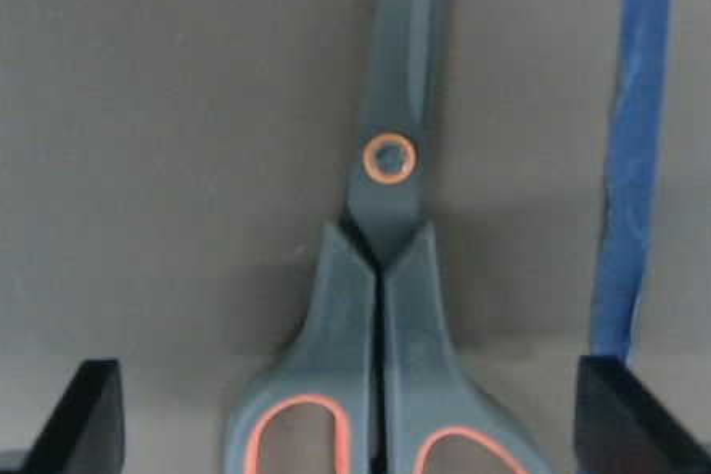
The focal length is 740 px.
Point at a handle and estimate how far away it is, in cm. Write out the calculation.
Position in the image: (322, 371)
Opposite edges: (250, 386), (372, 386)
Size in pixels = 372 - 250 = 122 px
Real size: about 2.8 cm
Distance from the camera = focal length * real size / size in pixels = 740 * 2.8 / 122 = 17.0 cm
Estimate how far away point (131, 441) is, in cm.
18.0
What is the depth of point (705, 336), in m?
0.172
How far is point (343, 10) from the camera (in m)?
0.159
